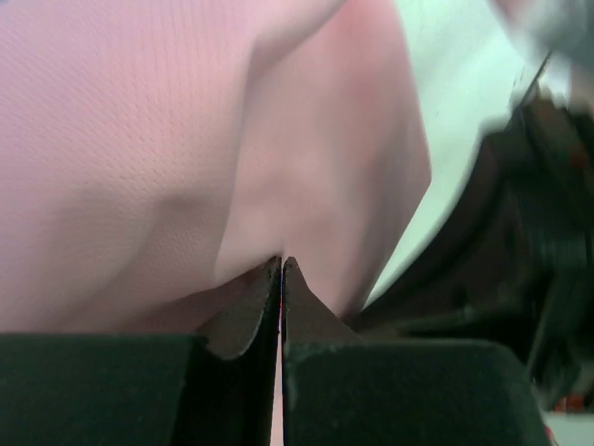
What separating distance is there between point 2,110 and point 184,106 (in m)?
0.045

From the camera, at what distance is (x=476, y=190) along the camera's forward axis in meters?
0.128

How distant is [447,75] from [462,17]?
0.043 meters

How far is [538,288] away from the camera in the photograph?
105 millimetres

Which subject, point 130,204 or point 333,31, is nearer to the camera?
point 130,204

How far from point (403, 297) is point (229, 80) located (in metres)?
0.104

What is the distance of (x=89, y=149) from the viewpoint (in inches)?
4.17

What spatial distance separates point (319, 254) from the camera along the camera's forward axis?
172 mm

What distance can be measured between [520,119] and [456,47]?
18.6 centimetres

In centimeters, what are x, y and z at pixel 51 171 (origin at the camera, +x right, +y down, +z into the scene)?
(-6.5, -1.4, 10.4)

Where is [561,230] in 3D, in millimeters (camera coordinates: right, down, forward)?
(65, 2, 95)

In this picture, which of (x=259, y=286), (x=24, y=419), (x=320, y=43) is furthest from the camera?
(x=320, y=43)

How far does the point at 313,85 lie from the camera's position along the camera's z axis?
165 mm

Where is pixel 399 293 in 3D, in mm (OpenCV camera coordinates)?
(41, 29, 159)

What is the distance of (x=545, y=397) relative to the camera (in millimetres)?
144

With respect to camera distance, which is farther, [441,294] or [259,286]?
[441,294]

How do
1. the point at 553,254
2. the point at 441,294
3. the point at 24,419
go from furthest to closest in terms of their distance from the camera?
the point at 441,294, the point at 553,254, the point at 24,419

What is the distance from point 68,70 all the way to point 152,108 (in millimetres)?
22

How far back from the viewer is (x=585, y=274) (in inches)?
3.75

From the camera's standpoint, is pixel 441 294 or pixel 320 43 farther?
pixel 320 43

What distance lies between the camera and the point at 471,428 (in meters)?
0.030

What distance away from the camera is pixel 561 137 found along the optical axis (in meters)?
0.110

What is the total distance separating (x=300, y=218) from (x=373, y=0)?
0.111 metres
